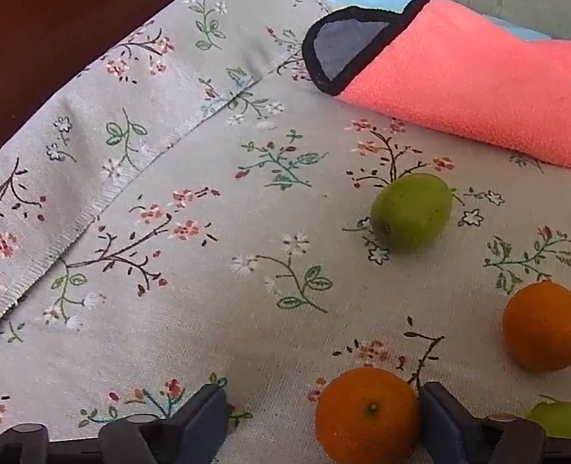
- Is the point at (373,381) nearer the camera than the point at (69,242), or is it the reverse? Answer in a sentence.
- In the comparison between the point at (373,381) and the point at (69,242), the closer to the camera is the point at (373,381).
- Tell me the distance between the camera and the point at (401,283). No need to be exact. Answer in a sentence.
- Looking through the camera, the point at (401,283) is about 0.20m away.
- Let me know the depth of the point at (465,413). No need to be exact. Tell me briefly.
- Measured from the camera, the point at (465,413) is 0.12m away.
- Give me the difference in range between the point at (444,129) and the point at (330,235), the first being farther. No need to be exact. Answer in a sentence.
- Relative to the point at (330,235), the point at (444,129) is further back by 0.04m.
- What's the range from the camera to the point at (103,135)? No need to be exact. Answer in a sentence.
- From where the picture was taken, the point at (103,135) is about 0.24m away.
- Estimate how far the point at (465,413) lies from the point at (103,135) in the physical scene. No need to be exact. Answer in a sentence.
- The Euclidean distance from the point at (103,135) to the point at (465,413) measures 0.20m.
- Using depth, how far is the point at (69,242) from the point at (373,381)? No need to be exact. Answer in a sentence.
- From the point at (69,242) to the point at (373,381) it is 0.14m.
